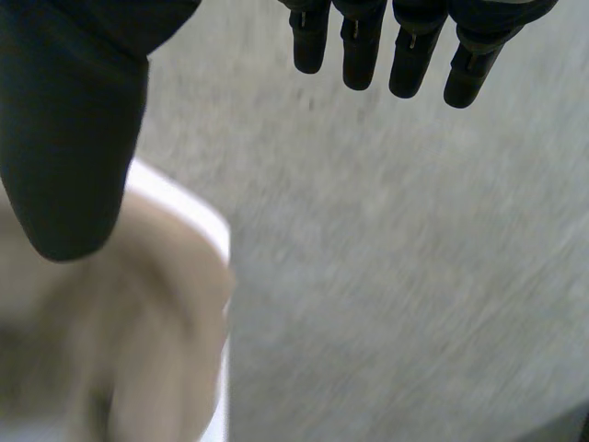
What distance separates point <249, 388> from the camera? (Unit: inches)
Around 27.6 in.

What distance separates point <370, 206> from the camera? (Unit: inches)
Around 23.0 in.

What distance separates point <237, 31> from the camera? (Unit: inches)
Around 18.3 in.

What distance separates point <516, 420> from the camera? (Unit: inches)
Around 33.5 in.

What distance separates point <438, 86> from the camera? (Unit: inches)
Around 20.7 in.

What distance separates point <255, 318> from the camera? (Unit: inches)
Around 25.1 in.

